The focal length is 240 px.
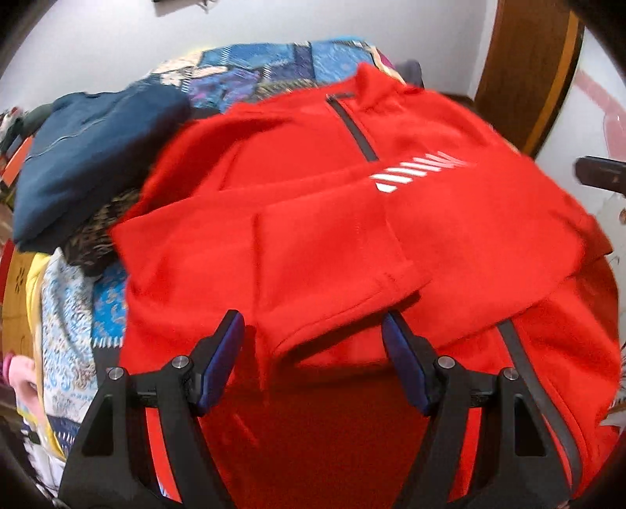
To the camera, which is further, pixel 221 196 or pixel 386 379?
pixel 221 196

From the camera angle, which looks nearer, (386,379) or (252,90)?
(386,379)

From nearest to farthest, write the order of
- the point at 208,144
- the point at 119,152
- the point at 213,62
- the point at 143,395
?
the point at 143,395
the point at 119,152
the point at 208,144
the point at 213,62

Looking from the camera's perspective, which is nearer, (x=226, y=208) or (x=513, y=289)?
(x=513, y=289)

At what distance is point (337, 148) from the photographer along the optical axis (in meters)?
0.211

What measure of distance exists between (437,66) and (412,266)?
2029 millimetres

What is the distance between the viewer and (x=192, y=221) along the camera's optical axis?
0.195 metres

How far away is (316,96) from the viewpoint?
0.820 feet

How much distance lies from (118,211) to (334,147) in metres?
0.236

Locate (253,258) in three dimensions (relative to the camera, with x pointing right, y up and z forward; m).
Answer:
(-0.043, -0.004, 0.167)

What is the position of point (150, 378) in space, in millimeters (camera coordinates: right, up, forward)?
(-58, -45, 62)

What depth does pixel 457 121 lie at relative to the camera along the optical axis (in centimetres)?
20.6

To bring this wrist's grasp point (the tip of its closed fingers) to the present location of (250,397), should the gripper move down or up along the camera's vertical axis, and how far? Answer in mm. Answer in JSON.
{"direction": "down", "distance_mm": 48}

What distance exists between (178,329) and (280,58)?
0.627 meters

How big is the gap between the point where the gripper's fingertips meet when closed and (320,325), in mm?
25

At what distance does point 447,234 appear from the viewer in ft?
0.434

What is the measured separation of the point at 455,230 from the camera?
0.132 m

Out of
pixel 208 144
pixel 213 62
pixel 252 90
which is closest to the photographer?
pixel 208 144

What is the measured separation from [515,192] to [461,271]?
0.107m

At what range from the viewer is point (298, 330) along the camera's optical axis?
10.7 centimetres

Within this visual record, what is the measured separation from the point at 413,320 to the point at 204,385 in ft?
0.332

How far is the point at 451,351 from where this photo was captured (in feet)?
0.339

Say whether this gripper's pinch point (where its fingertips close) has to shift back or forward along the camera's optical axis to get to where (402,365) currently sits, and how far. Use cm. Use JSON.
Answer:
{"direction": "back", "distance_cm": 4.6}

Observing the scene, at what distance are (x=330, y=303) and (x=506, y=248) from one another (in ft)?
0.401

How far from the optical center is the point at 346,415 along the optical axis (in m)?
0.103

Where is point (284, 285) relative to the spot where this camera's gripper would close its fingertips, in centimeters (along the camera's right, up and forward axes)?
(-1.7, 1.7, 0.4)

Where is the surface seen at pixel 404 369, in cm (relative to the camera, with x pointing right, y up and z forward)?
(3.5, -4.5, 8.1)
